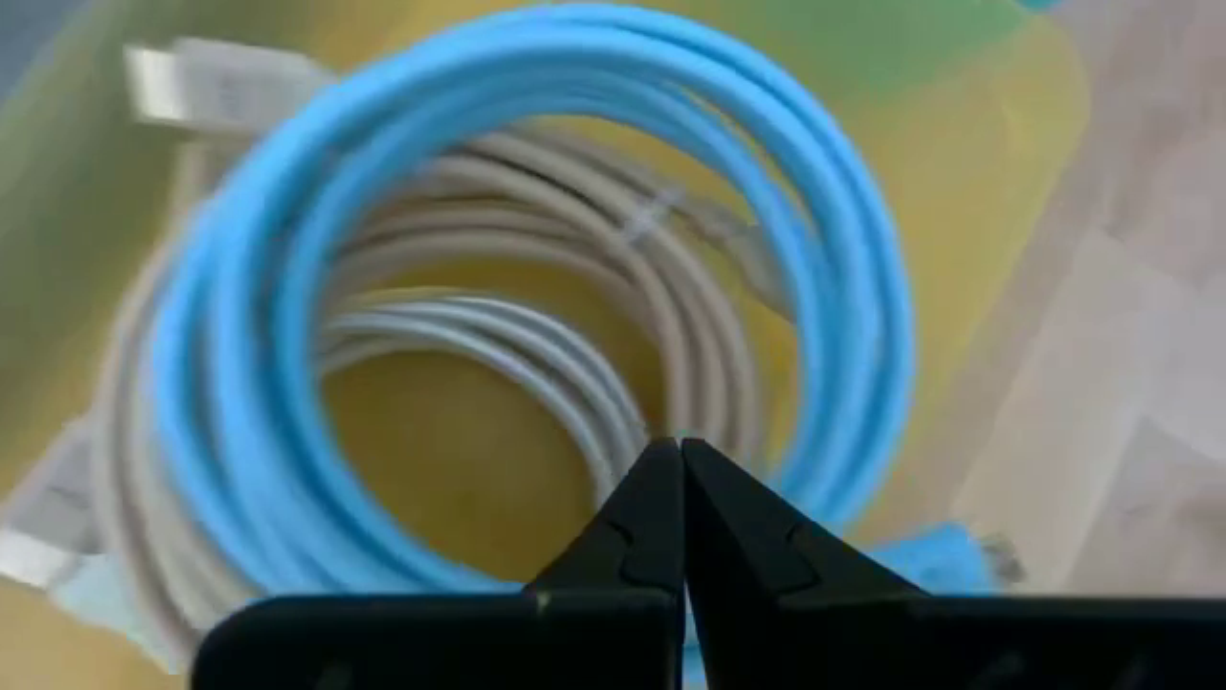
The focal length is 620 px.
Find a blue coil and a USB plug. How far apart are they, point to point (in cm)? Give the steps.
Blue coil: pixel (841, 478), depth ≈ 13.4 cm
USB plug: pixel (211, 87), depth ≈ 13.4 cm
Offset in the image plane ≈ 16.1 cm
Depth offset = 13.4 - 13.4 = 0.0 cm
Distance = √(offset in the image plane² + depth offset²) = √(16.1² + 0.0²) = 16.1 cm
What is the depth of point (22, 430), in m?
0.156
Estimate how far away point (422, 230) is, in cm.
15.6
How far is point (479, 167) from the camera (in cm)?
14.7
